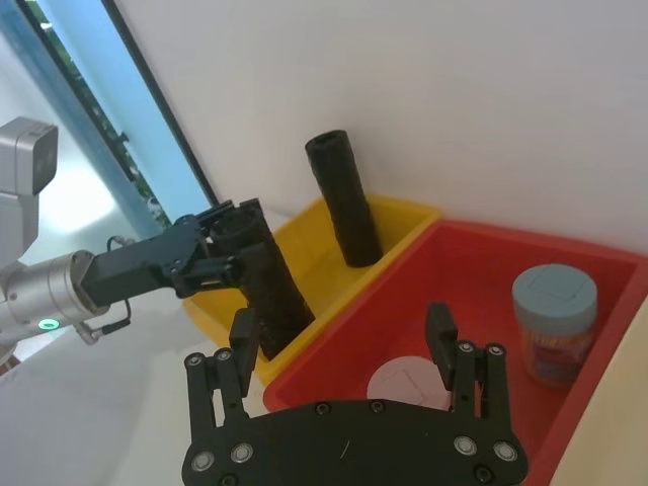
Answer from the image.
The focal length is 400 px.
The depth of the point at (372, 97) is 39.4 centimetres.
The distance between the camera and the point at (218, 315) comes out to 43.6 centimetres.
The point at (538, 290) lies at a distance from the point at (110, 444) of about 41.2 centimetres.
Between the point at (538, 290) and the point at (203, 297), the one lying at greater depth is the point at (203, 297).
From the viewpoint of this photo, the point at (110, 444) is 39.0 centimetres away.
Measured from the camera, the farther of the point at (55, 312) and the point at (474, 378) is the point at (55, 312).
